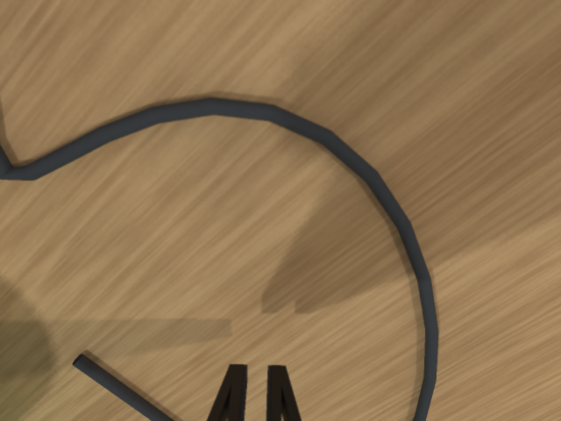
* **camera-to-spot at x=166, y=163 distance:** 9 centimeters
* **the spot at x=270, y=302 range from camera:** 11 centimeters
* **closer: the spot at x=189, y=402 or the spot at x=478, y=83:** The spot at x=478, y=83
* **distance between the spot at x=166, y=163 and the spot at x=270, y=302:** 5 centimeters
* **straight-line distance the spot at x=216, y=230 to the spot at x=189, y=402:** 7 centimeters
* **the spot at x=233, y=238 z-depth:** 10 centimeters
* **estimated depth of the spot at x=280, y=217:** 10 centimeters
